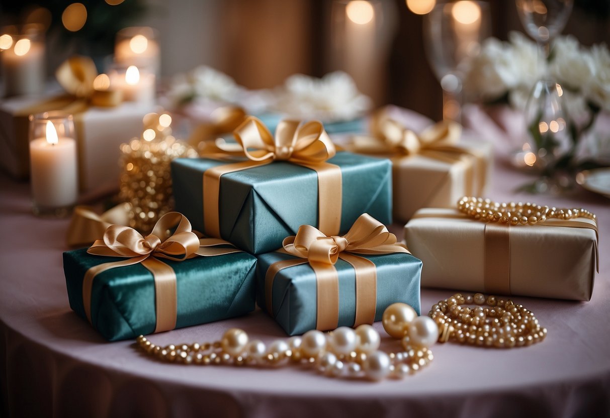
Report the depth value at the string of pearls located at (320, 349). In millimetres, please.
697 millimetres

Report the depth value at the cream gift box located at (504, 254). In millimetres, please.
801 millimetres

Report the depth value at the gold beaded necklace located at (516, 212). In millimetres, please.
828 millimetres

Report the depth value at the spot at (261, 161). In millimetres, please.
866 millimetres

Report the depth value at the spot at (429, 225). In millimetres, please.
825 millimetres

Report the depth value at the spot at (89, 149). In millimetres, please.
1063 millimetres

